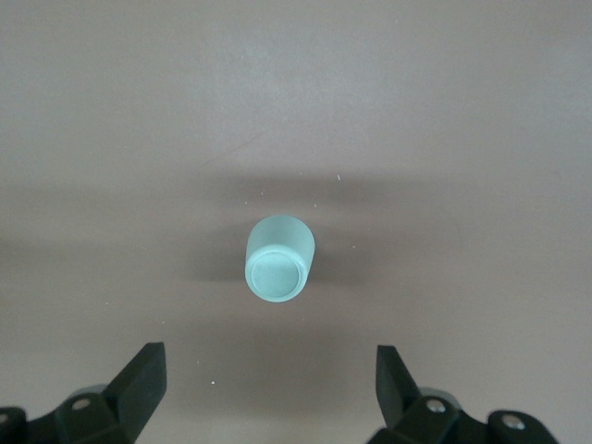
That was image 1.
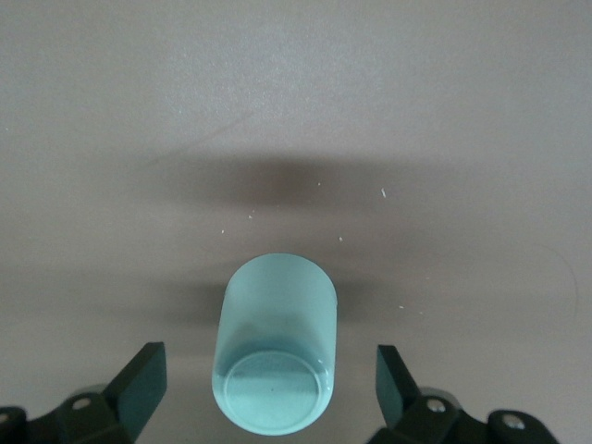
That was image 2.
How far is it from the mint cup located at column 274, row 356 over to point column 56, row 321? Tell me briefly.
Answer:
Approximately 178 mm.
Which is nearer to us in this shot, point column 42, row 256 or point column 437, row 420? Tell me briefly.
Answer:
Looks like point column 437, row 420.
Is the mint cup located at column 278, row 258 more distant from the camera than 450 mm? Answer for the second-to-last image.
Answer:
no
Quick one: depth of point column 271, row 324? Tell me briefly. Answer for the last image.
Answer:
Maybe 167 mm.
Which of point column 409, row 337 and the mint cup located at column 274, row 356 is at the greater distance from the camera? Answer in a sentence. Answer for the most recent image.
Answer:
My answer is point column 409, row 337.
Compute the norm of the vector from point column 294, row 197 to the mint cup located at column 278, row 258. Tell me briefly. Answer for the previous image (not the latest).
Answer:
About 94 mm, straight-line.
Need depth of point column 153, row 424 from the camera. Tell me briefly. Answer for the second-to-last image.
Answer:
Approximately 467 mm.
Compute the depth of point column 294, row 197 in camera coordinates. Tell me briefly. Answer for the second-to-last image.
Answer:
Roughly 390 mm.
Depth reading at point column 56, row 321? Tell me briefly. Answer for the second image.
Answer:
Close to 243 mm.
